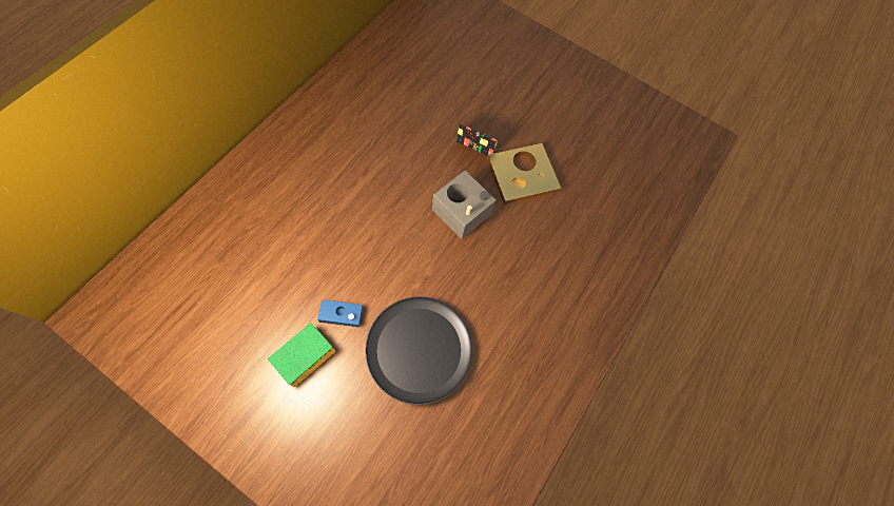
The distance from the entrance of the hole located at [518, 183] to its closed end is 0.4 inches.
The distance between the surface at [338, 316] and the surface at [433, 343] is 7.1 inches.
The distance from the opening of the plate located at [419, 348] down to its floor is 0.4 inches.
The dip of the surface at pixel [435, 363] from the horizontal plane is 0 degrees.
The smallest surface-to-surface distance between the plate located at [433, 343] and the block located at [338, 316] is 0.8 inches.
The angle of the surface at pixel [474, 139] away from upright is 0 degrees.
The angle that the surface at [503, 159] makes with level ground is 0 degrees.
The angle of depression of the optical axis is 68 degrees.
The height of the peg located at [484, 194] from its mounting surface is 0.3 inches.
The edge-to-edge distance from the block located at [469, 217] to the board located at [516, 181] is 1.5 inches.
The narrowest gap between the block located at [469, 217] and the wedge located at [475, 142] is 3.8 inches.
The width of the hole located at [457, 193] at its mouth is 1.7 inches.
